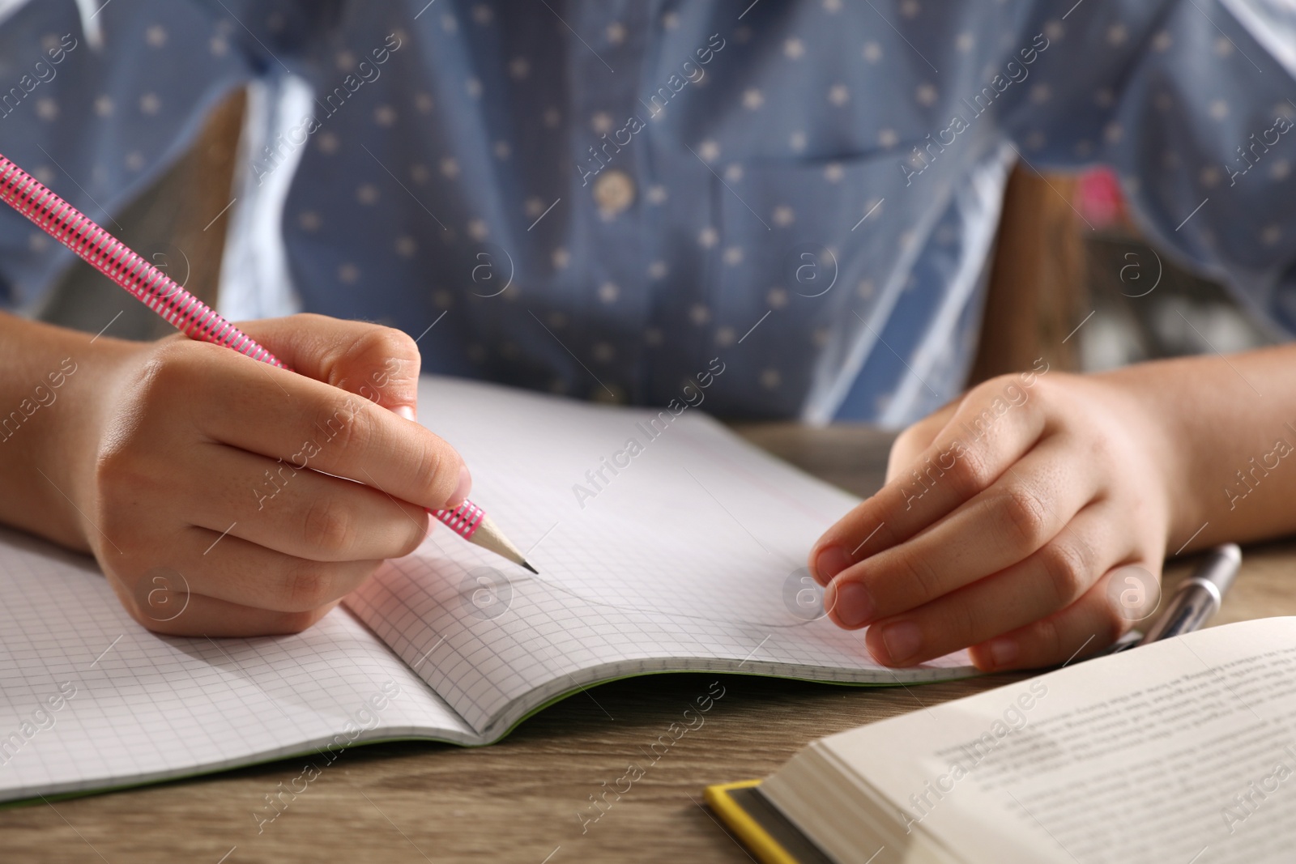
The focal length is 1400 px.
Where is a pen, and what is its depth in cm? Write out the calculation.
Pixel: (1198, 595)
Endpoints: (1146, 644), (1239, 548)
Apparent size = sqrt((1239 - 1146)^2 + (644 - 548)^2) = 134 px
Real size ≈ 3.3 cm
Distance = focal length * real size / apparent size = 1400 * 3.3 / 134 = 34.5 cm
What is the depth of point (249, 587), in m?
0.30
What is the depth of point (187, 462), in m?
0.29
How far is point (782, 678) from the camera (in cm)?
31.1
